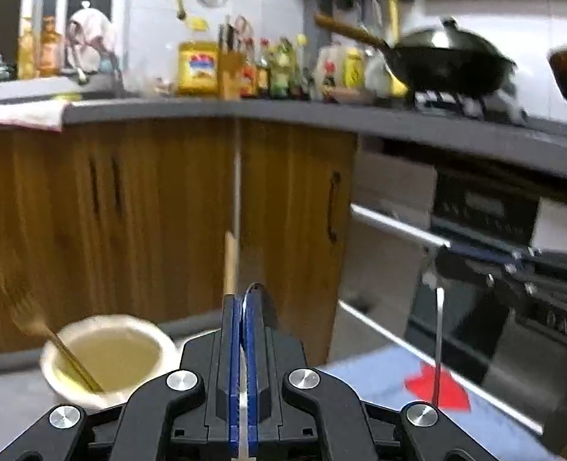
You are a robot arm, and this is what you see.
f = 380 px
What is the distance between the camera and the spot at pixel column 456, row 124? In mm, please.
The camera sees the spot at pixel column 456, row 124 at a depth of 511mm.
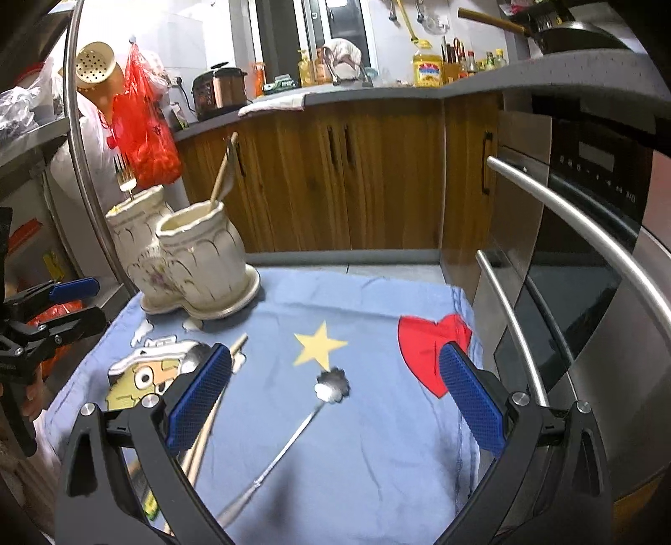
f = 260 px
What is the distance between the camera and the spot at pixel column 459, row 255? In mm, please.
The camera sees the spot at pixel column 459, row 255 at a depth of 795mm.
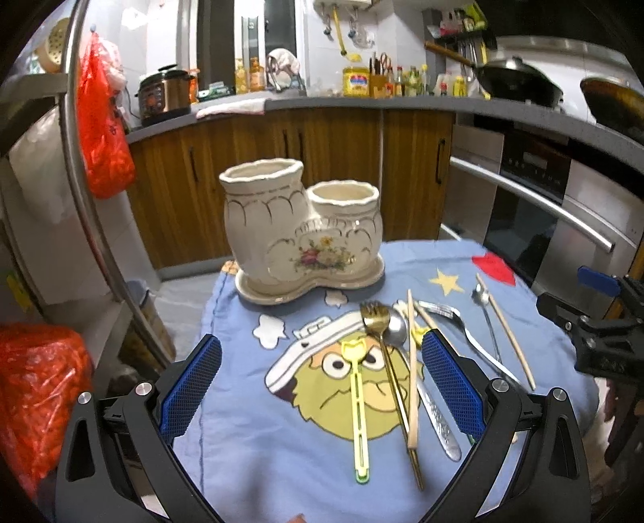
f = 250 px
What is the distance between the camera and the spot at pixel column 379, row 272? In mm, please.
The camera sees the spot at pixel column 379, row 272 at a depth of 299mm.
